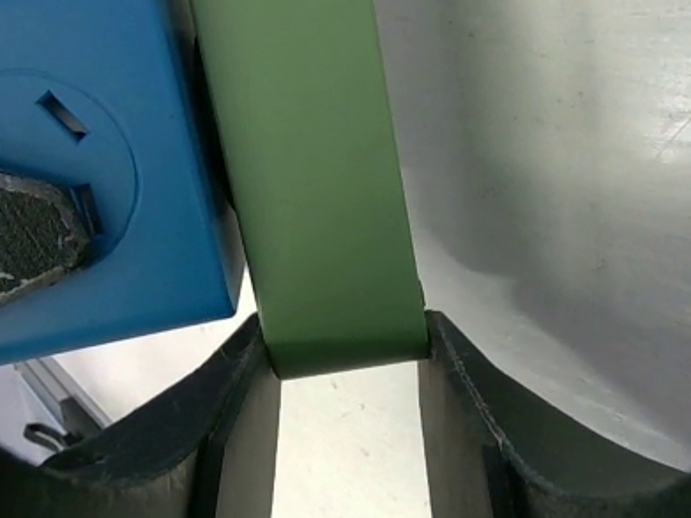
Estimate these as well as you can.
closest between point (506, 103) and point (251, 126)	point (251, 126)
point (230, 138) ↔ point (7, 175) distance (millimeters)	33
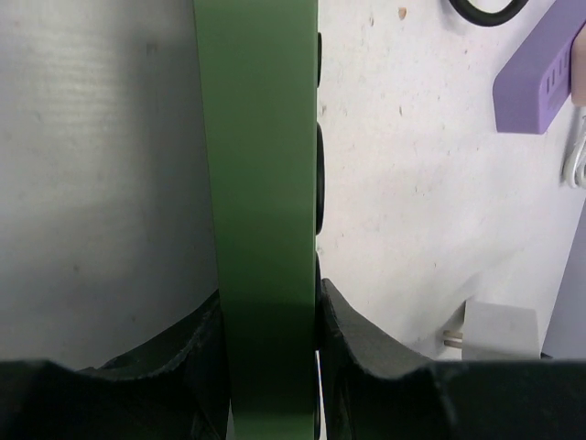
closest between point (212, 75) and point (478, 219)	point (212, 75)
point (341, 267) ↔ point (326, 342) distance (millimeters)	96
